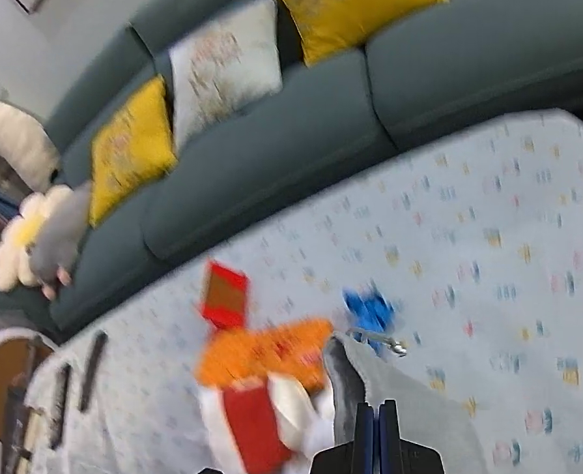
1. Find the depth of the spot at pixel x=135, y=92. A rough figure will do. Spell it out.
one hundred forty-four centimetres
2. Find the depth of the spot at pixel x=549, y=138. A rough figure will do. Spell it out.
thirty-five centimetres
3. What's the distance to the spot at pixel x=83, y=54 from the camera position? A rough figure will do. Spell it out.
one hundred fifty centimetres
4. Please report the distance between the lens and the spot at pixel x=113, y=202. A rough figure will do. Spell it out.
one hundred thirty-three centimetres
5. What is the depth value of the spot at pixel x=562, y=85? A rough figure will do. Spell it out.
sixty-five centimetres
